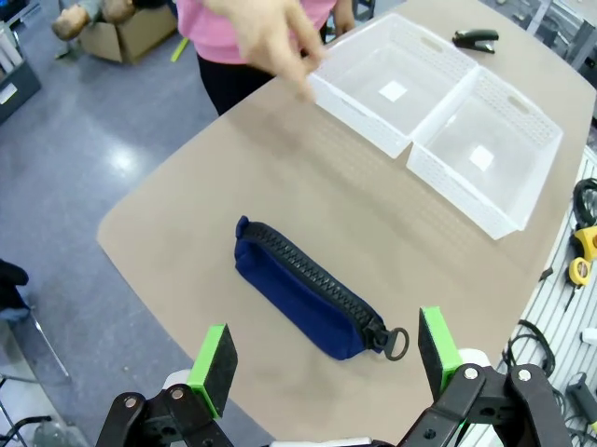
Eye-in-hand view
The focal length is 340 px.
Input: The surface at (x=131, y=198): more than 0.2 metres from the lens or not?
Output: Yes.
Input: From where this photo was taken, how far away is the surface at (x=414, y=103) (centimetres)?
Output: 58.8 centimetres from the camera.
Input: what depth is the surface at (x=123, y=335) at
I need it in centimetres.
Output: Approximately 125.2 centimetres.
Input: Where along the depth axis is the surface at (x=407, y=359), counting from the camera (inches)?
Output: It's 16.6 inches away.
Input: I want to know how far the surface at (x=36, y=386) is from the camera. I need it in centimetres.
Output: It's about 111.7 centimetres away.
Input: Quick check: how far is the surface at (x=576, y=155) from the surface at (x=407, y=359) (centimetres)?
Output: Around 60.8 centimetres, point to point.
